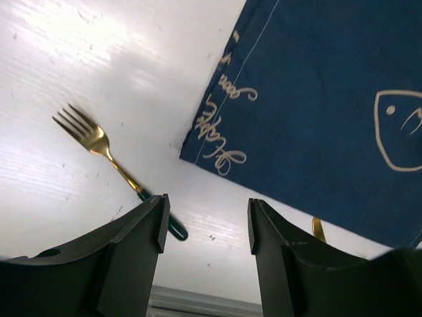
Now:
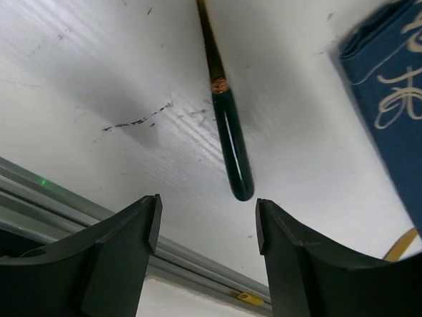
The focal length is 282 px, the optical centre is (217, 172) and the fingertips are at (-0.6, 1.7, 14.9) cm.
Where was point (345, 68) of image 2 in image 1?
[185, 159]
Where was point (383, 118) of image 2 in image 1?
[222, 170]
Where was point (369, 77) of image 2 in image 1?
[198, 158]
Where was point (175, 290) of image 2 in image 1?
out of view
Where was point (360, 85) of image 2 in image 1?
[197, 162]
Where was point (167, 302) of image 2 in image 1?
out of view
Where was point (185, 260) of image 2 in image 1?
[182, 304]
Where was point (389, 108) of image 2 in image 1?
[221, 164]
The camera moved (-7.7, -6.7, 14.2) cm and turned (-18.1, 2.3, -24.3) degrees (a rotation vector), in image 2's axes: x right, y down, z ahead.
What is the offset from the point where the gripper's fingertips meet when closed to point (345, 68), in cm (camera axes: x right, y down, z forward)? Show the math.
In image 1: (185, 159)
Lens distortion: small
Corrected for the turn = (185, 159) rotated by (18.1, -2.3, 24.3) degrees = (200, 52)
Shift in x = 200 − 345 = -145 px
Pixels from centre = 200 − 217 = -17 px
Depth = (focal length × move right − pixels from centre × move ahead) ÷ shift = (282 × (-7.7) − (-17) × 14.2) ÷ (-145) = (-2171.4 − (-241.4)) ÷ (-145) = -1930 ÷ (-145) = 13.3 cm
Right of the camera = (x − centre x) × depth ÷ focal length = (345 − 217) × 13.3 ÷ 282 = 6.0 cm
Down from the camera = (y − centre y) × depth ÷ focal length = (68 − 172) × 13.3 ÷ 282 = -4.9 cm
Offset = (right, down, depth) − fingertips = (6.0, -4.9, 13.3) − (-0.6, 1.7, 14.9) = (6.6, -6.6, -1.6) cm
Between the fingers? no
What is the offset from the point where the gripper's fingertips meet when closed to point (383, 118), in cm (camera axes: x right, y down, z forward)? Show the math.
In image 1: (222, 170)
Lens distortion: small
Corrected for the turn = (222, 170) rotated by (18.1, -2.3, 24.3) degrees = (231, 80)
Shift in x = 231 − 383 = -152 px
Pixels from centre = 231 − 217 = 14 px
Depth = (focal length × move right − pixels from centre × move ahead) ÷ shift = (282 × (-7.7) − 14 × 14.2) ÷ (-152) = (-2171.4 − 198.8) ÷ (-152) = -2370.2 ÷ (-152) = 15.6 cm
Right of the camera = (x − centre x) × depth ÷ focal length = (383 − 217) × 15.6 ÷ 282 = 9.2 cm
Down from the camera = (y − centre y) × depth ÷ focal length = (118 − 172) × 15.6 ÷ 282 = -3.0 cm
Offset = (right, down, depth) − fingertips = (9.2, -3.0, 15.6) − (-0.6, 1.7, 14.9) = (9.8, -4.7, 0.7) cm
Between the fingers? no
